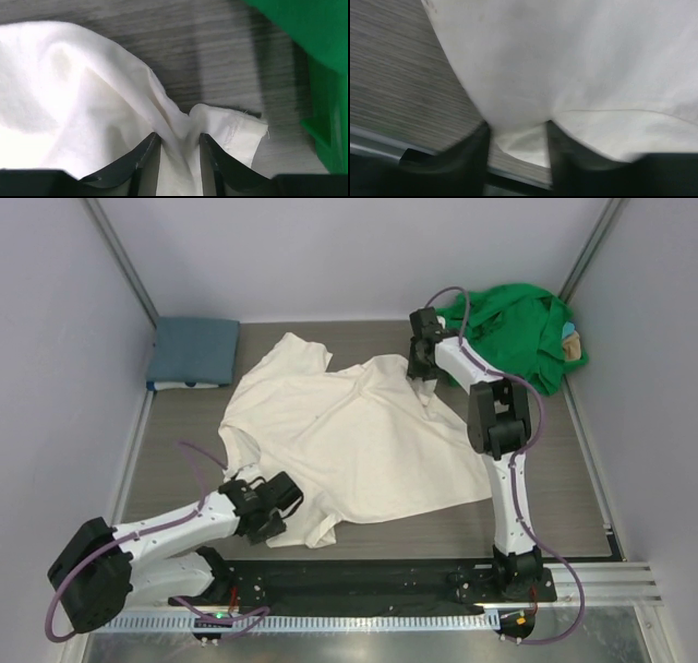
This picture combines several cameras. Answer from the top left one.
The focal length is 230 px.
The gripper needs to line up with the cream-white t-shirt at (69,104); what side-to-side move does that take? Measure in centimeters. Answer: 6.6 cm to the left, approximately.
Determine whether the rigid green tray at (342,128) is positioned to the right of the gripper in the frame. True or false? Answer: True
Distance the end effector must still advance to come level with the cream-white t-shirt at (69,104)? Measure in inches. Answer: Roughly 0.4 in.
